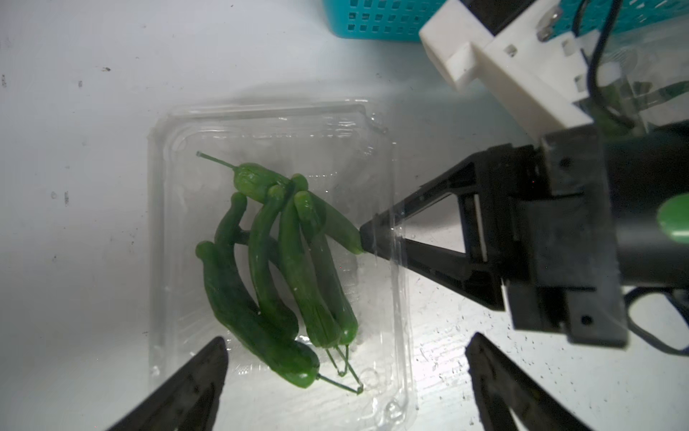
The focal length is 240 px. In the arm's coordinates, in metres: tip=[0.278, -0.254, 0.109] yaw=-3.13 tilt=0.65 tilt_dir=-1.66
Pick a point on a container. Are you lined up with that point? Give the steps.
Container: pixel (326, 141)
Where the gripper would land if lowered vertically: (337, 317)
Gap right in the image ≈ -0.008 m
Gap up in the image ≈ 0.125 m
Image right, in the arm's axes = (cos(yaw), sin(yaw)) = (cos(-3.13), sin(-3.13)) = (-1.000, -0.012)
Image up, in the arm's axes = (-sin(yaw), cos(yaw)) = (0.012, -1.000)
Move = gap right * image right + gap up * image up = -0.008 * (-1.000, -0.012) + 0.125 * (0.012, -1.000) = (0.009, -0.125) m
Target = tip + move = (0.278, -0.254) + (0.009, -0.125) = (0.287, -0.379) m
Length of the move = sqrt(0.009^2 + (-0.125)^2) = 0.125 m
Lined up (within 0.02 m)? 0.125 >= 0.02, so no
